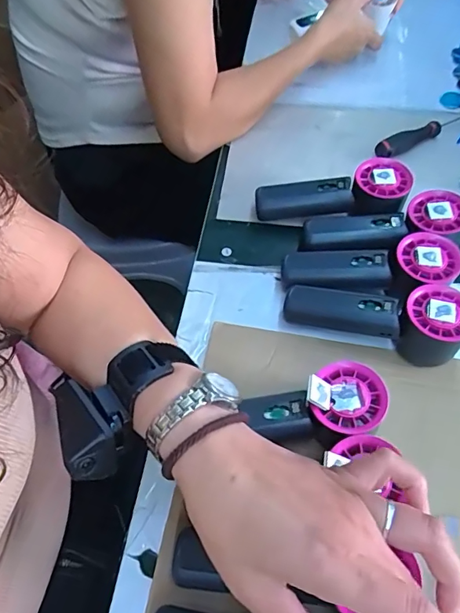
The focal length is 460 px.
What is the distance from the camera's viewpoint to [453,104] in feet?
1.99

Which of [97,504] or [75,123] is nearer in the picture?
[97,504]

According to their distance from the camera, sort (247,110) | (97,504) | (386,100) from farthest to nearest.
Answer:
(386,100) > (247,110) > (97,504)

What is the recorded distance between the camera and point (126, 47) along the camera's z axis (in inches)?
22.88

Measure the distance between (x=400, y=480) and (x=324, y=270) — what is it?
0.22 metres

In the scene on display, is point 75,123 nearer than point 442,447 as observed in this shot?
No

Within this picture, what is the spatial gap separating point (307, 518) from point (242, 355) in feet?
0.67

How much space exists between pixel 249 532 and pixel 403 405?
220mm

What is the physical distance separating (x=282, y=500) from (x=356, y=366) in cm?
14.8

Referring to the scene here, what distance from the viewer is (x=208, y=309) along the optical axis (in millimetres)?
445

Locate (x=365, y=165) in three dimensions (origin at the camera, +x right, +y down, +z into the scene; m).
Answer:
(0.141, -0.146, 0.473)

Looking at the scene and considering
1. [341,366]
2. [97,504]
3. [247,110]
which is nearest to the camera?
[341,366]

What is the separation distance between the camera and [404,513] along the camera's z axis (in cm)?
24.4

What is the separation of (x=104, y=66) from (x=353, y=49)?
339 mm

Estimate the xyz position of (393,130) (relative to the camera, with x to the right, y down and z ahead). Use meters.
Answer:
(0.199, -0.215, 0.555)

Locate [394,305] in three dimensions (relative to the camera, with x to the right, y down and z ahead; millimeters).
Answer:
(144, -1, 395)

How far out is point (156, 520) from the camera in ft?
1.14

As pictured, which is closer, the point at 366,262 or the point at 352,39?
the point at 366,262

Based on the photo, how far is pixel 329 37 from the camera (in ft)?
2.03

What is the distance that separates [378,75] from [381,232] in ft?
1.08

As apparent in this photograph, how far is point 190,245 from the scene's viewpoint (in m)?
0.83

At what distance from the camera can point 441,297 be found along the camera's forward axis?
1.275 ft

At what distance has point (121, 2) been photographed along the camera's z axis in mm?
516
